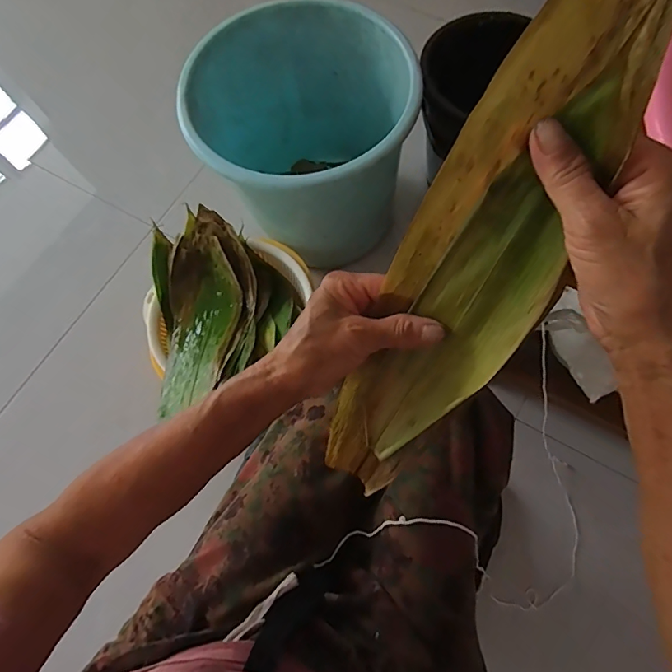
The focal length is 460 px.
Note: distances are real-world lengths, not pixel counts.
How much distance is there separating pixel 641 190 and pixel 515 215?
6.1cm

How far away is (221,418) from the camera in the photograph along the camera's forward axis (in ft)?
0.984

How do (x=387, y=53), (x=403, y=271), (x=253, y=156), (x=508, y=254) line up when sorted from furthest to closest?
1. (x=253, y=156)
2. (x=387, y=53)
3. (x=403, y=271)
4. (x=508, y=254)

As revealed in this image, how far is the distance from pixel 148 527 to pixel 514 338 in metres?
0.280

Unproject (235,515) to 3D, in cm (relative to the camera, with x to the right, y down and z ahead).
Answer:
(-9.4, 17.1, 44.7)

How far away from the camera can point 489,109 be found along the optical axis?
0.690 ft

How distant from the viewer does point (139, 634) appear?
16.46 inches

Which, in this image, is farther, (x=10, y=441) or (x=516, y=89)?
(x=10, y=441)

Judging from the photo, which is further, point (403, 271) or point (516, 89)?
point (403, 271)

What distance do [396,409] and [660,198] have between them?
0.217m

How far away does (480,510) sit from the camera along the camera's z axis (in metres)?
0.440

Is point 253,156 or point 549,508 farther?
point 253,156

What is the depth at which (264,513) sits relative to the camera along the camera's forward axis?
17.12 inches

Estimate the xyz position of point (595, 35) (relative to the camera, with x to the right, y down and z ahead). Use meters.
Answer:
(0.106, -0.122, 0.179)

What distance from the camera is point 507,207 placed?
0.782 ft

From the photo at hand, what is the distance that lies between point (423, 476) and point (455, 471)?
0.104ft

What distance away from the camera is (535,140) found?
8.22 inches

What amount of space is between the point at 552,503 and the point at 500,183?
650 millimetres

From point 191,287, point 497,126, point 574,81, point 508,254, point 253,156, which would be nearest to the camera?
point 574,81

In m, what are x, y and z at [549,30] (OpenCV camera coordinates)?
(0.089, -0.126, 0.183)

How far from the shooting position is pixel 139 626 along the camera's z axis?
1.391ft

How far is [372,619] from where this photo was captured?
0.390m

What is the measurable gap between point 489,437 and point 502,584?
39.8cm
